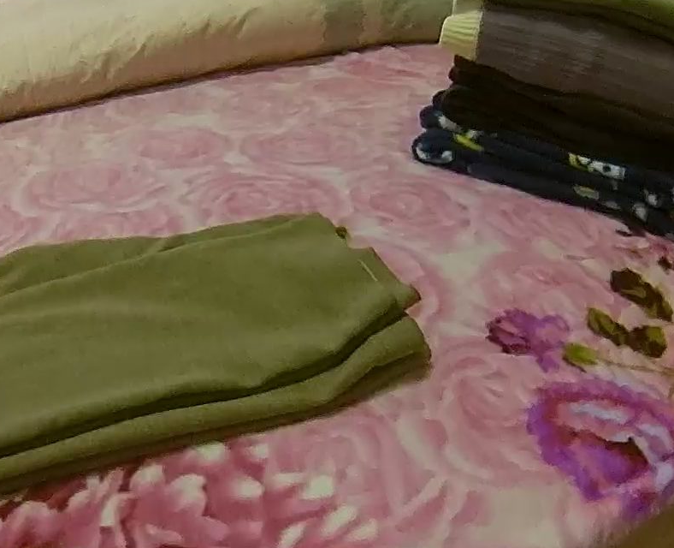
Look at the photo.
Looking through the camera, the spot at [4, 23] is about 84.1 cm away.
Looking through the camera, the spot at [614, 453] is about 29.8 cm away.
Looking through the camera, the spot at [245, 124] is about 67.7 cm away.
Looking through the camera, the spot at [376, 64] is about 87.9 cm away.
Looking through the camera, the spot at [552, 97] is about 51.5 cm away.
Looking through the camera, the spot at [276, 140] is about 63.5 cm away.
